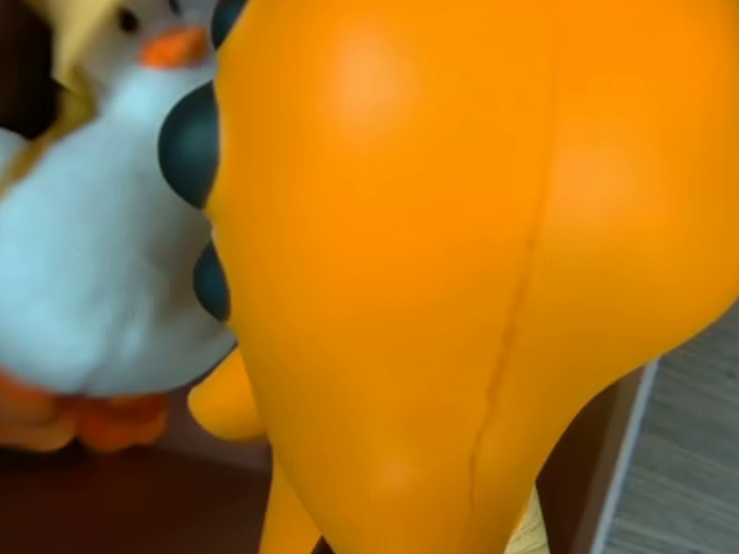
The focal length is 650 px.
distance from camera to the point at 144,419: 21.8 centimetres
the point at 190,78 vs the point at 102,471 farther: the point at 102,471
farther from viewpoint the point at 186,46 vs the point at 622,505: the point at 622,505
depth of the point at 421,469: 6.2 centimetres
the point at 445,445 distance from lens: 6.1 centimetres
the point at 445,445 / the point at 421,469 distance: 0.3 centimetres
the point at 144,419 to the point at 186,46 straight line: 11.8 centimetres
